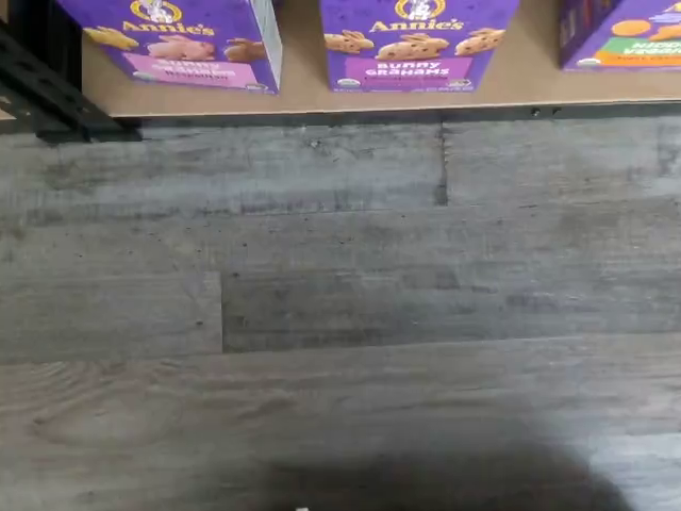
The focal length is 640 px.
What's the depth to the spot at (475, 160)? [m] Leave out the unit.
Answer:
0.680
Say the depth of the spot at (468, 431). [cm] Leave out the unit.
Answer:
65.3
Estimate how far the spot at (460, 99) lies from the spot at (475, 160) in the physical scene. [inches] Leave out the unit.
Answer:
3.3
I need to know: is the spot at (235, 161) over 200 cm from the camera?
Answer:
no
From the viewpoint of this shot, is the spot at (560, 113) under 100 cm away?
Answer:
yes
